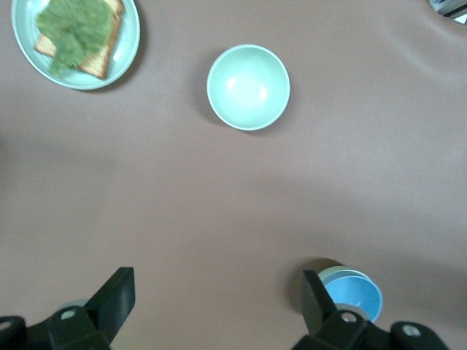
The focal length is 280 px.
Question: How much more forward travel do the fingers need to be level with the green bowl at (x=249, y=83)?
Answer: Approximately 35.9 cm.

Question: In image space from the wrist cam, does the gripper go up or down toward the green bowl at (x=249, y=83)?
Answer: Up.

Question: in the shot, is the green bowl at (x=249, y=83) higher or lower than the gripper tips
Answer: Higher.

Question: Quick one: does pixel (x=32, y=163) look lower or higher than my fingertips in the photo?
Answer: Higher.

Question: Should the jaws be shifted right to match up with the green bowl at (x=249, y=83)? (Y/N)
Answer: Y.

